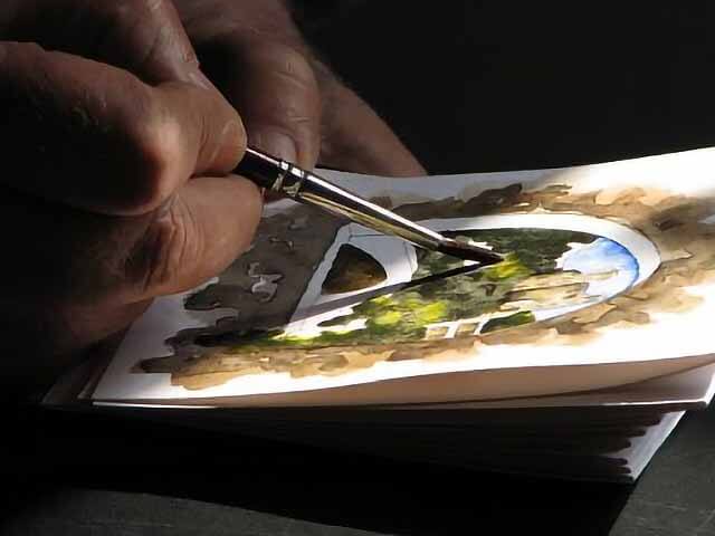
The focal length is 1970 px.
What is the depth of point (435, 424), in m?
0.347
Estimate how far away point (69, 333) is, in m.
0.376
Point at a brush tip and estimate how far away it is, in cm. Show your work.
Location: (469, 252)
Endpoints: (439, 246), (503, 259)
Apparent size = √((503 - 439)² + (259 - 246)²) = 65 px
True size ≈ 1.3 cm
Distance = focal length · true size / apparent size = 1970 · 1.3 / 65 = 39.4 cm
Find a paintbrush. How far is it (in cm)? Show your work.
Location: (350, 206)
Endpoints: (240, 161), (497, 261)
Apparent size = √((497 - 240)² + (261 - 161)²) = 276 px
True size ≈ 5.6 cm
Distance = focal length · true size / apparent size = 1970 · 5.6 / 276 = 40.0 cm
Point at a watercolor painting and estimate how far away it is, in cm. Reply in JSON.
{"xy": [440, 295], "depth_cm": 38.9}
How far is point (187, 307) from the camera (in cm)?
40.1
